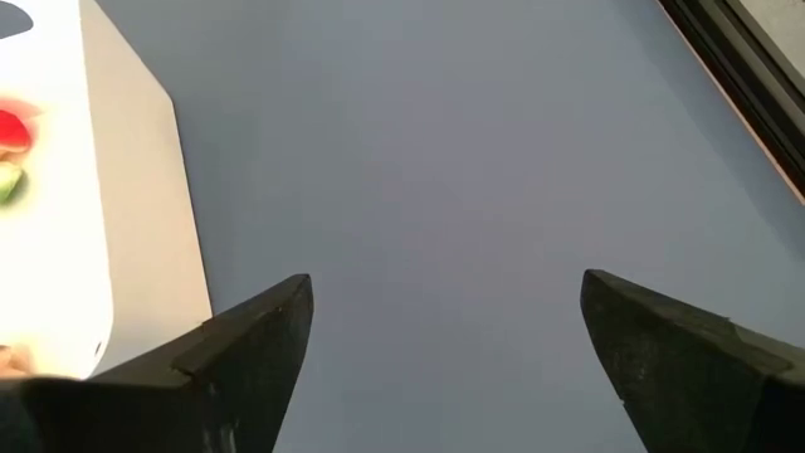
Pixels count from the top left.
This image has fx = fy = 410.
How deep is the red strawberry at x=15, y=137 relative to the fingertips, in the gripper's pointing direction? Round it. Reply in plain English. Counting only the direction the gripper points, the red strawberry at x=15, y=137 is ahead of the jaw tips by 14 centimeters.
What's the gripper-frame vertical offset between the gripper's line and the red strawberry at x=15, y=137? Round it. Reply in plain English. The up/down offset of the red strawberry at x=15, y=137 from the tool axis, in the gripper's own frame, is 2 centimeters up.
How far must I translate sideways so my jaws align with the red strawberry at x=15, y=137? Round it. Reply in plain English. The arm's lateral step to align the jaws with the red strawberry at x=15, y=137 is 23 centimeters left.
